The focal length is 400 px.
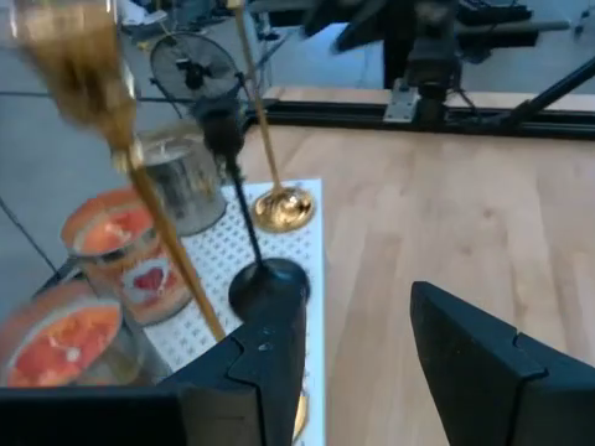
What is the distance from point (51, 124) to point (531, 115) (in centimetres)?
323.3

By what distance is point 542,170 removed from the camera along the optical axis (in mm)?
630

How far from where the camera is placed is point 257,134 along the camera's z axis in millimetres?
816

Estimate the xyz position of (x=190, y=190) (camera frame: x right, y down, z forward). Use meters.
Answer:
(-0.099, -0.031, 0.380)

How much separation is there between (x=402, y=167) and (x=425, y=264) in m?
0.220

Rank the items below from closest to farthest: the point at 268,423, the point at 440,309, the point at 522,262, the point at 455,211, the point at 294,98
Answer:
the point at 268,423
the point at 440,309
the point at 522,262
the point at 455,211
the point at 294,98

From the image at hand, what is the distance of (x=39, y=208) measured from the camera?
2.237 meters

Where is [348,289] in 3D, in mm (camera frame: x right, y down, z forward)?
(66, 84, 505)

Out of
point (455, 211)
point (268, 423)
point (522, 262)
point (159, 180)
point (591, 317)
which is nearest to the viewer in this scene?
point (268, 423)

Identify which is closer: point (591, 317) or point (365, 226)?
point (591, 317)

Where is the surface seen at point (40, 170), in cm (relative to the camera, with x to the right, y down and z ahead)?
(-157.9, -32.4, 253.8)

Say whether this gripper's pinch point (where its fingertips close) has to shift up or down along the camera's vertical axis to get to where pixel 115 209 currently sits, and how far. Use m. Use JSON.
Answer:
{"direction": "up", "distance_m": 0.031}

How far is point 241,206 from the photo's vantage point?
271 millimetres

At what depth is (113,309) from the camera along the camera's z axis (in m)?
0.247

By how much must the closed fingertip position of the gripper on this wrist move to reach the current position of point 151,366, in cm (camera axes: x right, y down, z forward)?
(-10.8, 7.1, 14.8)

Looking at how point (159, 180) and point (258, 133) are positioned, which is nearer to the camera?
point (159, 180)

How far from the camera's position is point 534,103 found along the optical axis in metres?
0.666

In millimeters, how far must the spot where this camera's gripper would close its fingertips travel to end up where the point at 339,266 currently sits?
428

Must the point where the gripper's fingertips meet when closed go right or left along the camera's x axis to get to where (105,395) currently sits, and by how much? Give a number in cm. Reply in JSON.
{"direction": "left", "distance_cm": 3.3}

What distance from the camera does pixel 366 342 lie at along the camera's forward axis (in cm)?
44.7

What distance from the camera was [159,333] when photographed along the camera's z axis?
12.88 inches

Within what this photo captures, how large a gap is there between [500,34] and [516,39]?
0.043m

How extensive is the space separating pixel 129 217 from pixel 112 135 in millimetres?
213

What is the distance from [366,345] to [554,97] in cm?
53.3

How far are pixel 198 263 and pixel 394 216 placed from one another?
32.3 cm

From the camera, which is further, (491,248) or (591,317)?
(491,248)

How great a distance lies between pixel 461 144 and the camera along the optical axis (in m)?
0.711
